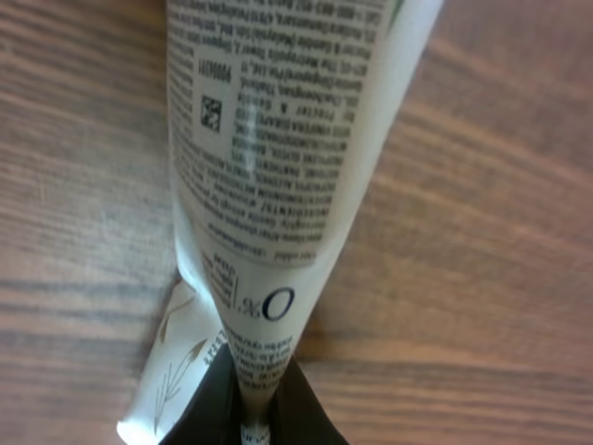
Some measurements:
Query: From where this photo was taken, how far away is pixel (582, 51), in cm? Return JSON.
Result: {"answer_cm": 11.1}
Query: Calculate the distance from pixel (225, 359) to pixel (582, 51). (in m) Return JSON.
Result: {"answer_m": 0.118}
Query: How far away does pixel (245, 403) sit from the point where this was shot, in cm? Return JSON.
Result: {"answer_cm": 7.5}
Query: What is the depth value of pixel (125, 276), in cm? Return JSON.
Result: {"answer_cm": 12.1}
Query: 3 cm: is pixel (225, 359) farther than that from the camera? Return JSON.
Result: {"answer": true}
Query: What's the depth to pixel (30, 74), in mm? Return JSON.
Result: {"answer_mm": 93}
